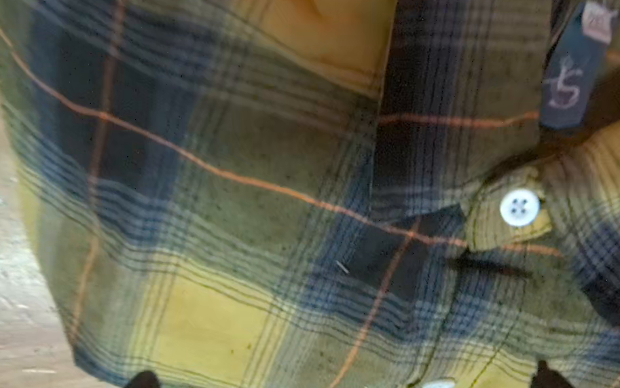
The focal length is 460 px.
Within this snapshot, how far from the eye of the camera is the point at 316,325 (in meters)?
0.165

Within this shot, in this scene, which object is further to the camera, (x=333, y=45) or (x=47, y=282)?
(x=47, y=282)

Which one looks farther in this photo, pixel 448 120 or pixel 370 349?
pixel 370 349

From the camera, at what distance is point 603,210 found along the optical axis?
0.441 ft

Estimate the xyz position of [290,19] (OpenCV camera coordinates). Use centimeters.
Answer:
(-0.5, -4.8, 13.0)

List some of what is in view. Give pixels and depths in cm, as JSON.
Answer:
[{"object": "folded shirt", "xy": [273, 129], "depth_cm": 14.0}]

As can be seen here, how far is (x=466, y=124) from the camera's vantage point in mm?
131

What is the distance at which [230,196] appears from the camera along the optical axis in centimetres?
14.7

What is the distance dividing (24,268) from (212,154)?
0.369 feet

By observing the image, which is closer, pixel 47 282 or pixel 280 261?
pixel 280 261

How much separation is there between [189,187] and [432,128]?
0.077 meters

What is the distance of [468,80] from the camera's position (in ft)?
0.417

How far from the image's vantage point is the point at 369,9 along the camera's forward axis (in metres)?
0.130

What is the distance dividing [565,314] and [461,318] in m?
0.037

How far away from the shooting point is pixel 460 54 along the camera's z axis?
125mm

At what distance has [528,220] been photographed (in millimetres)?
142

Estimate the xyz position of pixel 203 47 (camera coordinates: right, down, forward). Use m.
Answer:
(-0.030, -0.040, 0.132)
